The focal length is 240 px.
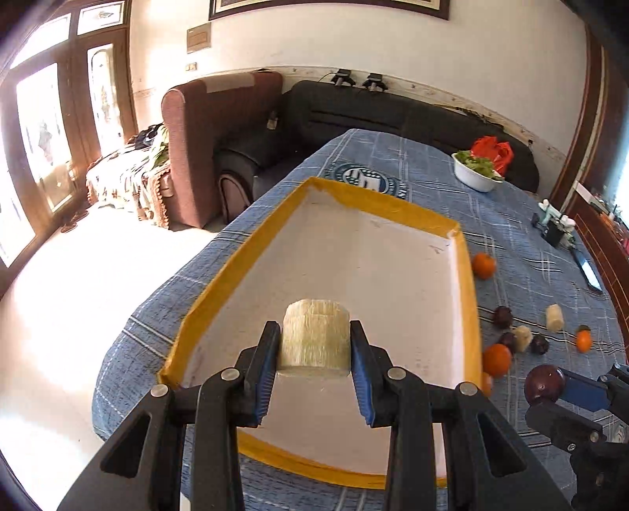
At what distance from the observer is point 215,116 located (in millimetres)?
1059

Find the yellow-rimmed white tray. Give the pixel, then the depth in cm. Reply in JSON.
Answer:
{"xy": [377, 204], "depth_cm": 32.8}

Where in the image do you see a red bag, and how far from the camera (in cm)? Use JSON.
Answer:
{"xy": [493, 151], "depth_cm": 83.6}

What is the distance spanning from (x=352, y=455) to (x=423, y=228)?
11.71 inches

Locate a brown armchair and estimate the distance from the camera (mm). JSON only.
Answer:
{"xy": [212, 129], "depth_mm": 1098}

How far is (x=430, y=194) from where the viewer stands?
1.393ft

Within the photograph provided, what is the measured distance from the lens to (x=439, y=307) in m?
0.240

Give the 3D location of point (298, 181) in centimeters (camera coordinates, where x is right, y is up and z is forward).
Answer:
(-2.7, 14.3, 39.8)

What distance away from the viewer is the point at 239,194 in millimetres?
1324

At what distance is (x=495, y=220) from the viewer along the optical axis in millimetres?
374

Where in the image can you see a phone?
(588, 269)

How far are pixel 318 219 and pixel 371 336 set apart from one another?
175mm

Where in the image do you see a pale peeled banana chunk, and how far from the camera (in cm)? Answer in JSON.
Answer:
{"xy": [315, 338], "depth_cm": 9.8}

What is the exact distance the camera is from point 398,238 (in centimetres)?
31.6

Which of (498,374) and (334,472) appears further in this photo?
(498,374)

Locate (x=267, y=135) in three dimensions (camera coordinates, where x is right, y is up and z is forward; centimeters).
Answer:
(-28.1, 77.5, 128.7)

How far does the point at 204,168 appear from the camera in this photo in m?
1.204

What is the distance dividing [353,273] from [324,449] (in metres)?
0.181

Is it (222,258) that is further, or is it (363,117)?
(363,117)

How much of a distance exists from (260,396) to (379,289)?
0.200m

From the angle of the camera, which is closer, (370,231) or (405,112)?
(370,231)

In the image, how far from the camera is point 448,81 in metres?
1.100
